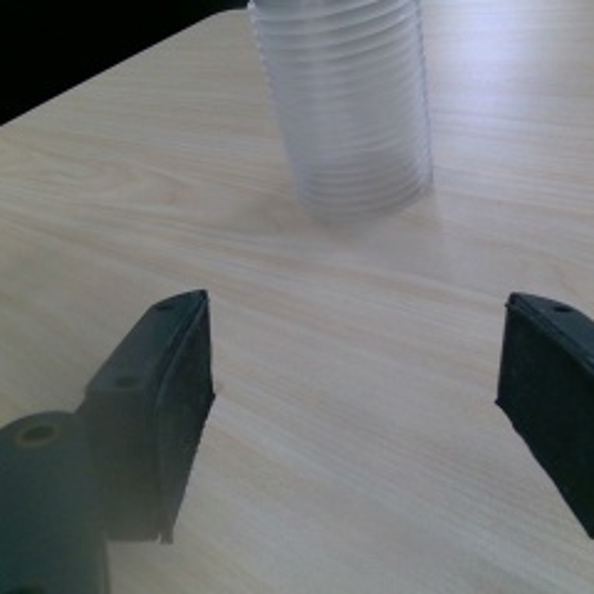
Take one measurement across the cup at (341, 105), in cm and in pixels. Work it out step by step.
Physical span ≈ 6.5 cm
Edges: (275, 111), (423, 99)
Apparent span = √((423 − 275)² + (111 − 99)²) = 148 px
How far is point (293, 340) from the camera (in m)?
0.202
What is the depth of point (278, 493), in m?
0.156
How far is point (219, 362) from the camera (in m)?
0.202
